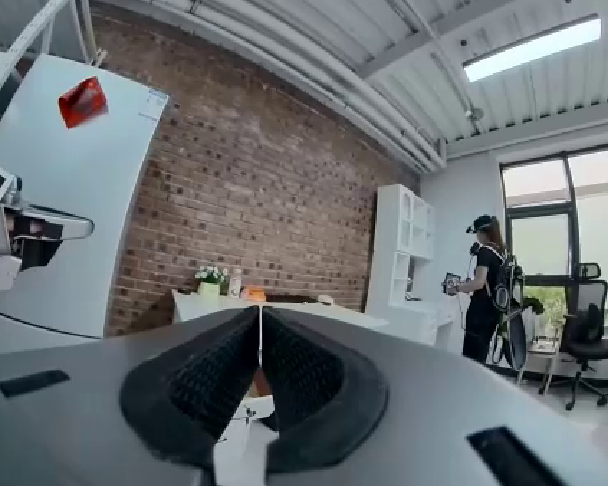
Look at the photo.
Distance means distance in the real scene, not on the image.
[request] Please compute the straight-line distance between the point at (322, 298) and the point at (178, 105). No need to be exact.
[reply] 1732 millimeters
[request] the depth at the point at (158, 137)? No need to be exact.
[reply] 998 millimeters
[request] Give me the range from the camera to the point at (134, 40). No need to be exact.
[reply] 771 millimeters
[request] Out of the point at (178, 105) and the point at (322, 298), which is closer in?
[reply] the point at (178, 105)
